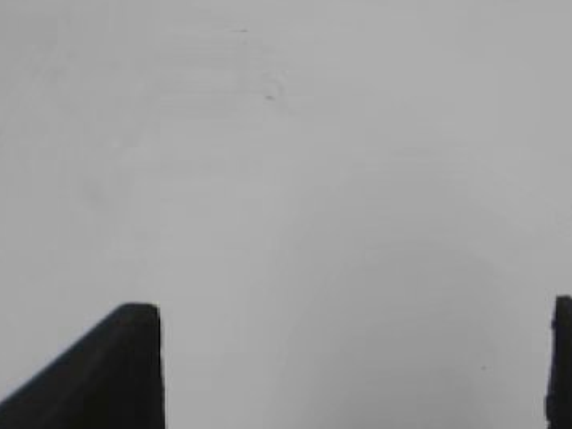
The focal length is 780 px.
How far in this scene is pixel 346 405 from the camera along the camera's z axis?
1.172 ft

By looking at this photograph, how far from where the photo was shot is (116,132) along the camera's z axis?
458mm

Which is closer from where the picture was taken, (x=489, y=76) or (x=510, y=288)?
(x=510, y=288)

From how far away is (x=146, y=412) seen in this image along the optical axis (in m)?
0.114

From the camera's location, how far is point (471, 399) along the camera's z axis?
356 millimetres

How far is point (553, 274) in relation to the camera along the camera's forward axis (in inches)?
15.46

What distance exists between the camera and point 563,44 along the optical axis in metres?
0.492

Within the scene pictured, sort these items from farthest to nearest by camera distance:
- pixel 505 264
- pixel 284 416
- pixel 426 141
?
pixel 426 141, pixel 505 264, pixel 284 416

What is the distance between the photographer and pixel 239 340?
37.9cm

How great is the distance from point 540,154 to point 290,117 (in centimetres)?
14.7

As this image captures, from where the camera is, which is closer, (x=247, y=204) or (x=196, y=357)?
(x=196, y=357)

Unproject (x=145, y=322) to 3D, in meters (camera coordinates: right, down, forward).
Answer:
(-0.019, 0.015, 0.112)

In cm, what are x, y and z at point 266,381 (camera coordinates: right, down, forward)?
(-0.8, 7.7, 36.6)

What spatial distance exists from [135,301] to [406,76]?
0.696 ft

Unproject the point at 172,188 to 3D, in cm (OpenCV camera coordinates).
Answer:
(-6.1, -1.4, 43.3)

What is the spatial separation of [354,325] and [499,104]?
0.569 feet

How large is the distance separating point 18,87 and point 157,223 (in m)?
0.133

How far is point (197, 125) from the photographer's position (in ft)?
1.508

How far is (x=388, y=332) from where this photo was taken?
0.377 metres

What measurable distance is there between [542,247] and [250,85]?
197mm

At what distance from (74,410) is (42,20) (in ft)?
1.529

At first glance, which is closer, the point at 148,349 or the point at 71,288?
the point at 148,349

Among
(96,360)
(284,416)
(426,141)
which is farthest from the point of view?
(426,141)
